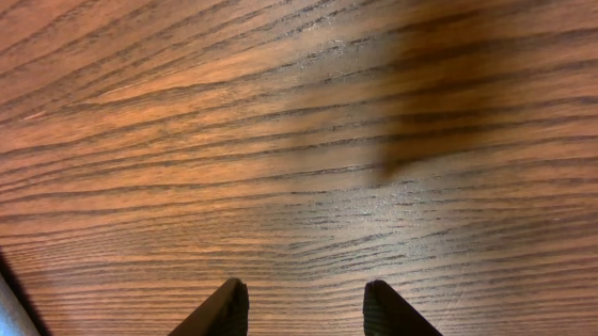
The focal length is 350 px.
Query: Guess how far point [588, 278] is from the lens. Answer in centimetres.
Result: 11.4
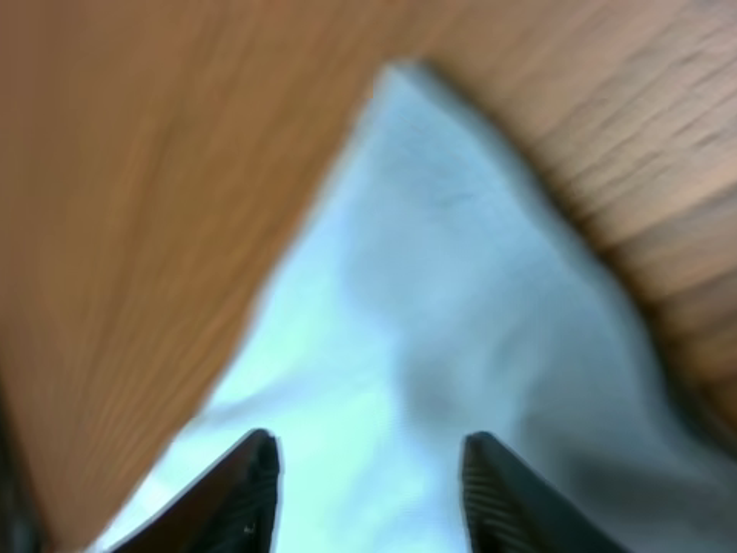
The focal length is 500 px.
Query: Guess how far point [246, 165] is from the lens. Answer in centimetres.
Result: 16.5
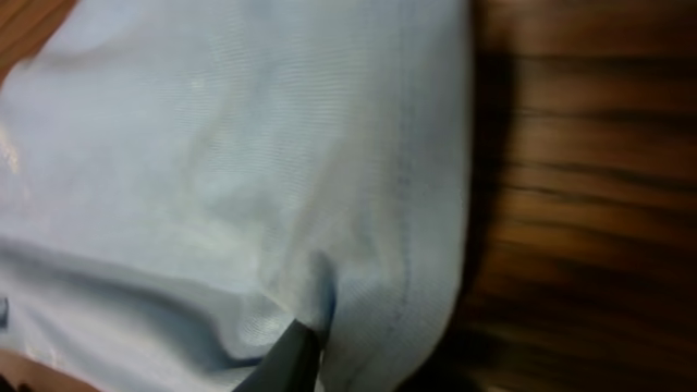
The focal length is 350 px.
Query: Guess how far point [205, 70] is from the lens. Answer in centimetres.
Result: 9.9
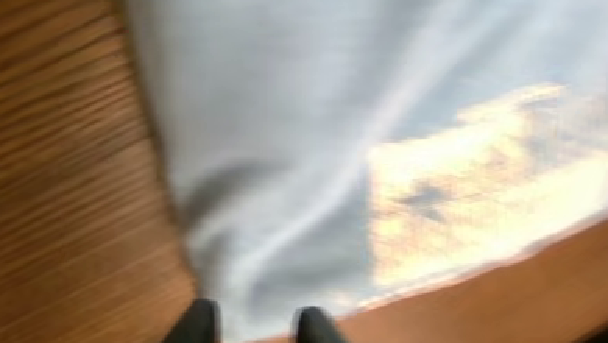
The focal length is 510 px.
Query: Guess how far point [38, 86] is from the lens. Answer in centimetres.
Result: 13.0
